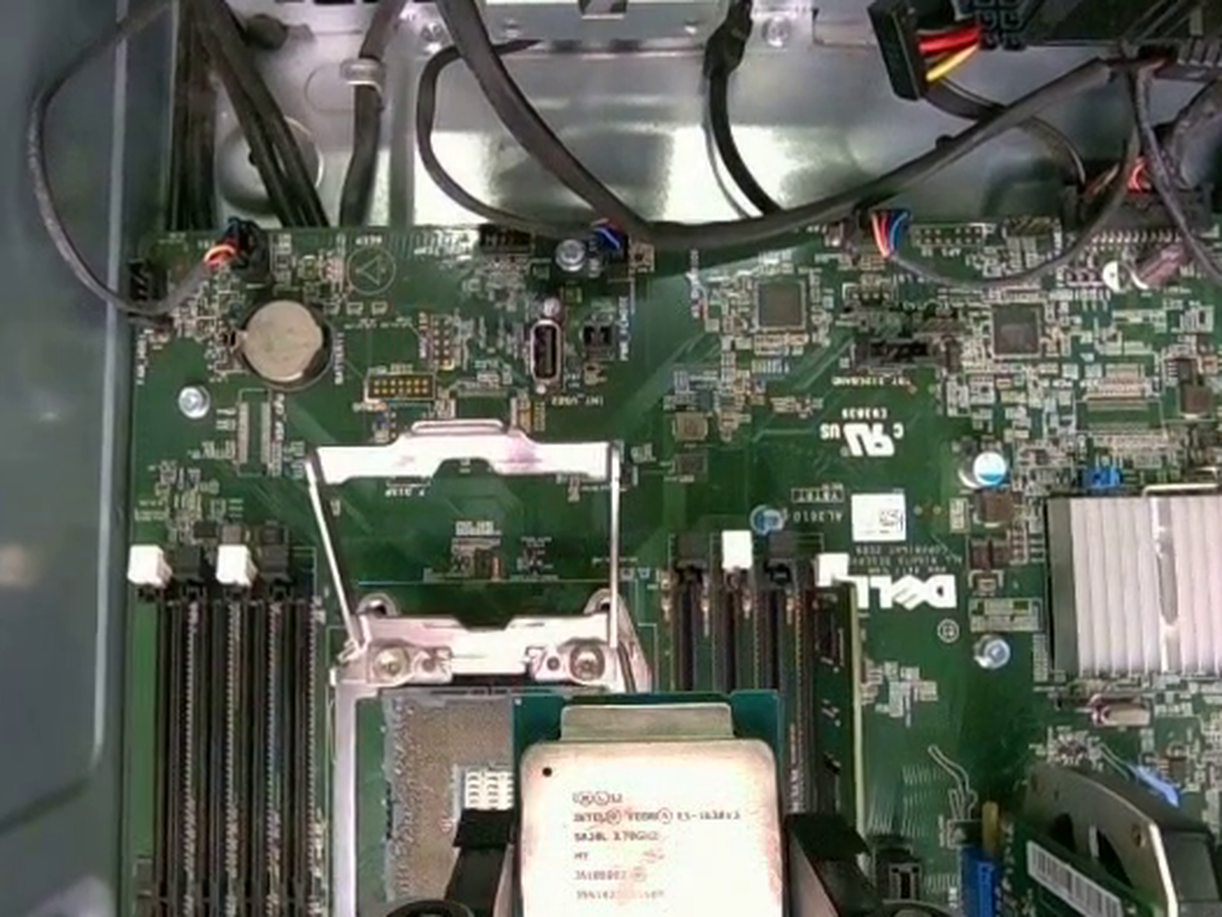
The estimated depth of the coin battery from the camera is 22.5 cm.
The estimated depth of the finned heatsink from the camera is 20.9 cm.
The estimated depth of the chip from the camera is 14.5 cm.
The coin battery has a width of 2.4 cm.
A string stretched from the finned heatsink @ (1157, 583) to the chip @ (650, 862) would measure 14.1 cm.
